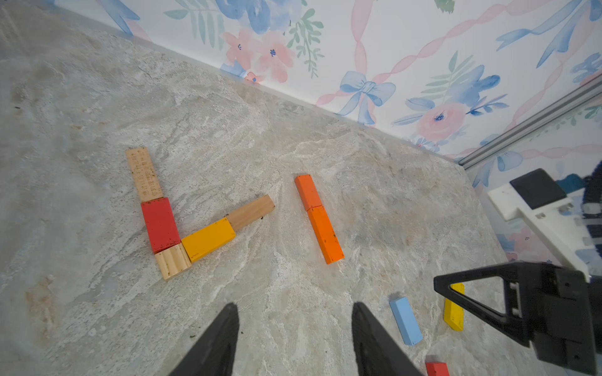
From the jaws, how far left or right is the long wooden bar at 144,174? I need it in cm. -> 19.5 cm to the left or so.
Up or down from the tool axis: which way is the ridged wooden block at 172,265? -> The gripper should go down.
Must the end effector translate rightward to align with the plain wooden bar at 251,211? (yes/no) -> no
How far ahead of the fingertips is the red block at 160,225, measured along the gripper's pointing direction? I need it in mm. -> That'd be 146 mm.
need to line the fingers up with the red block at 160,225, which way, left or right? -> Left, judging by the image.
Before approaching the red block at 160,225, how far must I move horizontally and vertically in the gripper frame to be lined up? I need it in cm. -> Move 16.3 cm to the left and 6.0 cm down.
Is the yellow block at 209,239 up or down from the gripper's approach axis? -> It's down.
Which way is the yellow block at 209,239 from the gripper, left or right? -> Easy: left.
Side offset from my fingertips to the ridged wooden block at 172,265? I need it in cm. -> Should be 14.2 cm to the left.
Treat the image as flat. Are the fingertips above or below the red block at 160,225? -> In the image, the fingertips are below the red block at 160,225.
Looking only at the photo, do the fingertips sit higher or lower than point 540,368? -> The fingertips are higher in the photo.
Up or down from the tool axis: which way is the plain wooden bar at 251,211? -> Move the gripper down.
